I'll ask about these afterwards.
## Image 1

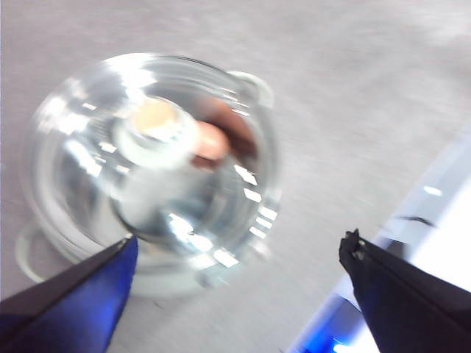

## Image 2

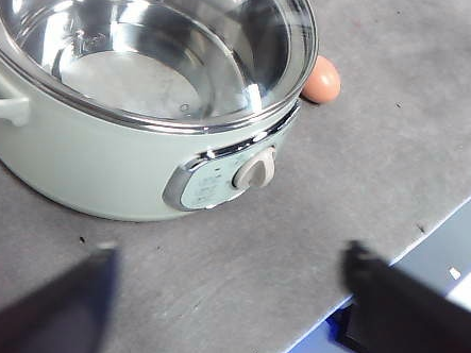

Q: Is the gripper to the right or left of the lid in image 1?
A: right
